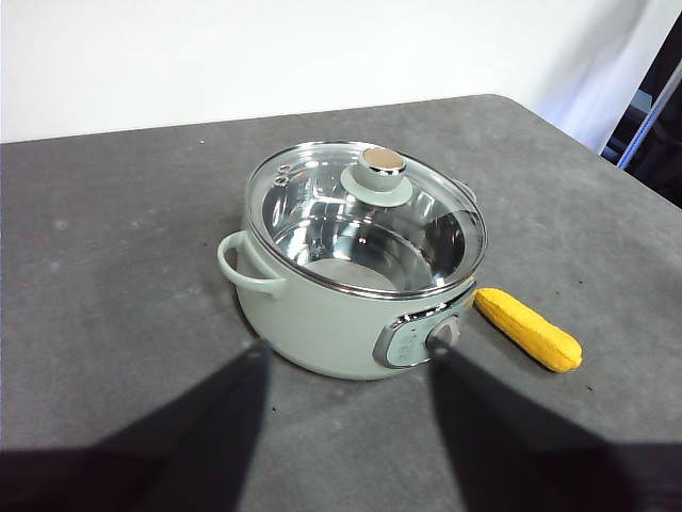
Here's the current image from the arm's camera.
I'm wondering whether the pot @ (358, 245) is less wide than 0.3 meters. yes
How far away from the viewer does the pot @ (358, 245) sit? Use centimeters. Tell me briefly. From where the picture was taken, the pot @ (358, 245) is about 59.4 centimeters away.
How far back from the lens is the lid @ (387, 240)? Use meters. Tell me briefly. The camera is separated from the lid @ (387, 240) by 0.583 meters.
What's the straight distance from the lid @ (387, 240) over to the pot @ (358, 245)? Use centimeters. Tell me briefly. The 3D distance between the lid @ (387, 240) and the pot @ (358, 245) comes to 3.7 centimeters.
